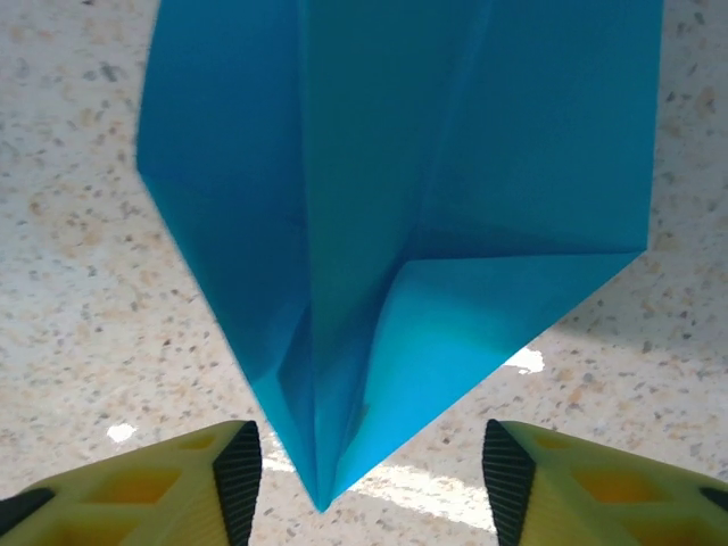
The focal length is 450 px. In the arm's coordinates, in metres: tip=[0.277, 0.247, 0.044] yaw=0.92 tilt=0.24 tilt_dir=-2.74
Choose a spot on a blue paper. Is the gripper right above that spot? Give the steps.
Blue paper: pixel (393, 184)
Going straight down, the gripper lands at: (394, 369)
Offset right in the image ≈ 0.000 m
Offset up in the image ≈ 0.049 m
Image right, in the arm's axes = (cos(yaw), sin(yaw)) = (cos(0.92), sin(0.92)) = (0.606, 0.796)
Image up, in the arm's axes = (-sin(yaw), cos(yaw)) = (-0.796, 0.606)
Move = offset right × image right + offset up × image up = 0.000 × (0.606, 0.796) + 0.049 × (-0.796, 0.606) = (-0.039, 0.030) m
Goal = tip + move = (0.277, 0.247) + (-0.039, 0.030) = (0.238, 0.277) m
Distance to move = √((-0.039)² + 0.030²) = 0.049 m
Lined up (within 0.02 m)? 0.049 ≥ 0.02, so no
